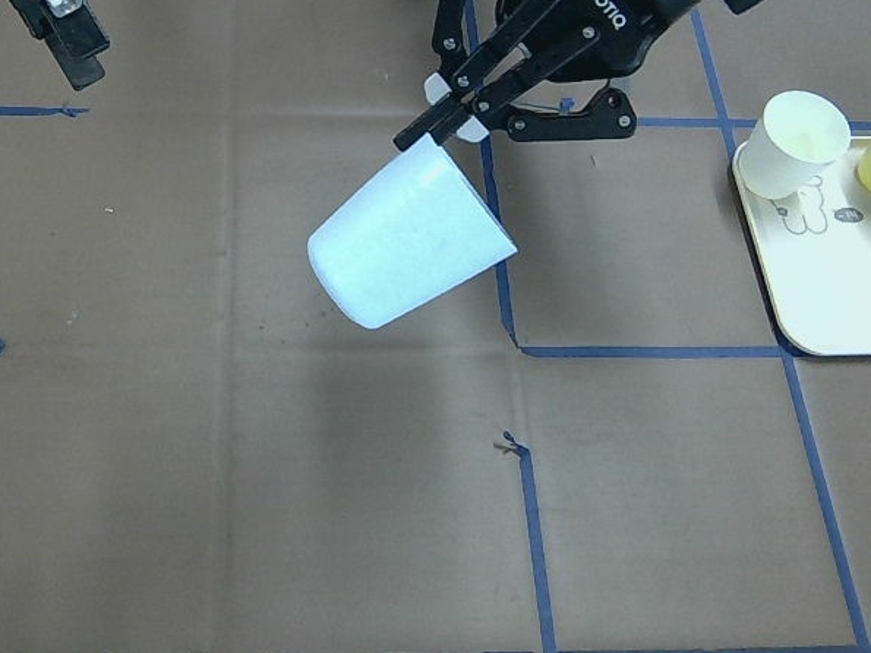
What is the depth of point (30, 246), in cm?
89.4
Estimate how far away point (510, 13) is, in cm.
47.4
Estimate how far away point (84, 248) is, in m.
0.90
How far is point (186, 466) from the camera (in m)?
0.80
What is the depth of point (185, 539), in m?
0.78
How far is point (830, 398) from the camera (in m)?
0.86
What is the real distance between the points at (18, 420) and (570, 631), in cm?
45.3
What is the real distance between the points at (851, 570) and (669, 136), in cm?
40.5
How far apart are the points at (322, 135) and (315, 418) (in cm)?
27.4
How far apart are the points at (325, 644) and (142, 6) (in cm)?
61.9
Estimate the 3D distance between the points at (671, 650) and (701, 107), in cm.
50.5
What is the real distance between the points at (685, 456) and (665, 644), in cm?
14.8
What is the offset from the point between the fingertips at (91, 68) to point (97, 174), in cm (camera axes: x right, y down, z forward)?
-6.8, 5.3, 34.2
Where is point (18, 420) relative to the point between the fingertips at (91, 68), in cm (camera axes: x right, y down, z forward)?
-10.7, 25.3, 22.5
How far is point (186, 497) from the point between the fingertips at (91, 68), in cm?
36.9
